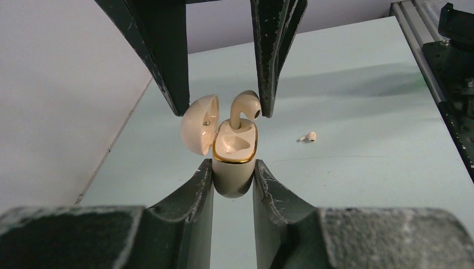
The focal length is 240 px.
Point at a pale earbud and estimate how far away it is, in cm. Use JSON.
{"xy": [246, 103], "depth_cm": 14.0}
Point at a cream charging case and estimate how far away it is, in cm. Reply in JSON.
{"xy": [232, 143], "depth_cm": 13.0}
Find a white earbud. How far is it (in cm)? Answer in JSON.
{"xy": [311, 135], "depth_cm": 44.3}
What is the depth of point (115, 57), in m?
0.679
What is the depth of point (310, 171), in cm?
40.9
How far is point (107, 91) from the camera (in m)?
0.644
